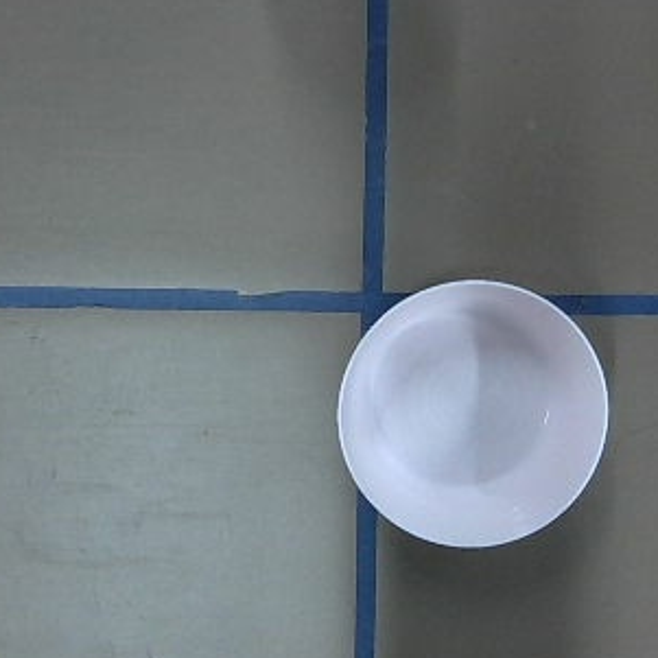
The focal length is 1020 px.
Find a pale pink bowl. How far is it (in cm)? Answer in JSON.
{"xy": [475, 414], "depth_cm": 48.7}
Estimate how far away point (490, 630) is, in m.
0.504
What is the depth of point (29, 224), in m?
0.475
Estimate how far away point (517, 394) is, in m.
0.485
